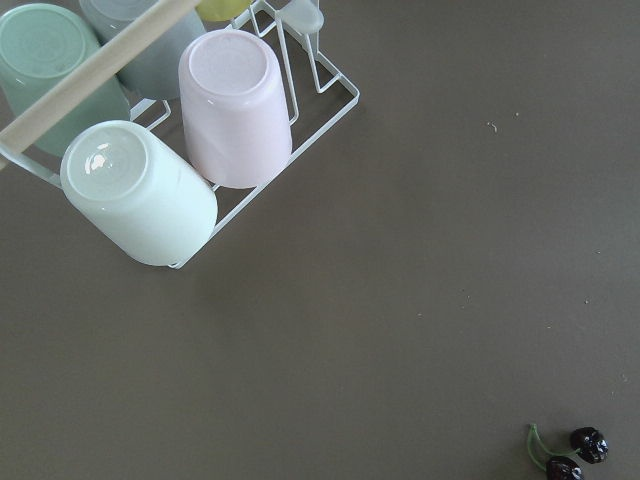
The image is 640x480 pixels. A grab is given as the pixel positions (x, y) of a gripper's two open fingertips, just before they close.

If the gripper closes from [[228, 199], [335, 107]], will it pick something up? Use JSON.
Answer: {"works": false, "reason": "misses"}

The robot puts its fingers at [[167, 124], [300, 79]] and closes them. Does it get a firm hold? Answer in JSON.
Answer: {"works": true}

